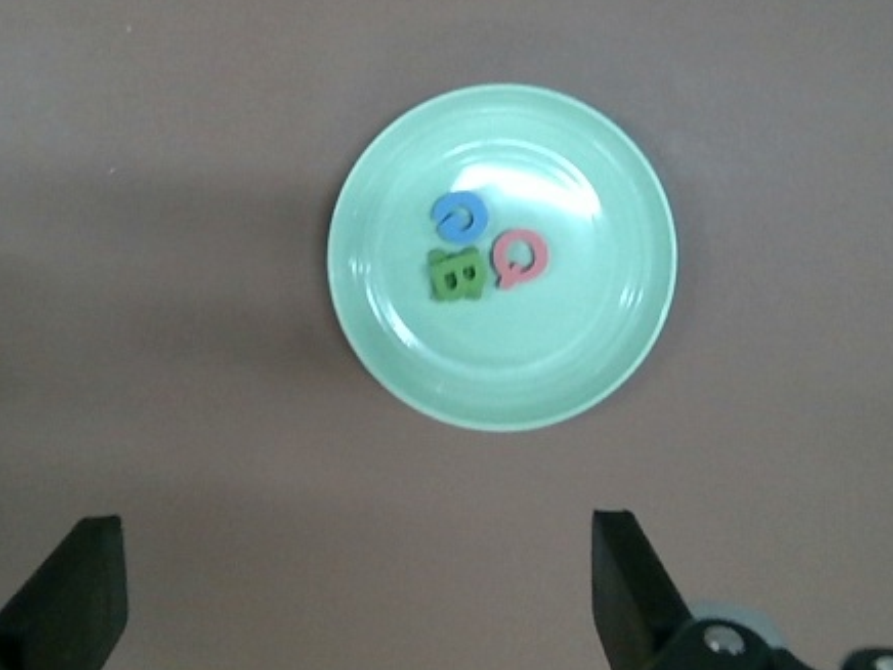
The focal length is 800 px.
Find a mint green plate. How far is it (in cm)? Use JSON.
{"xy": [494, 341], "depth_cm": 47.3}
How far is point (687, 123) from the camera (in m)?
0.463
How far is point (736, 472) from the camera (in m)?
0.474
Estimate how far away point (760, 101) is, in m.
0.460
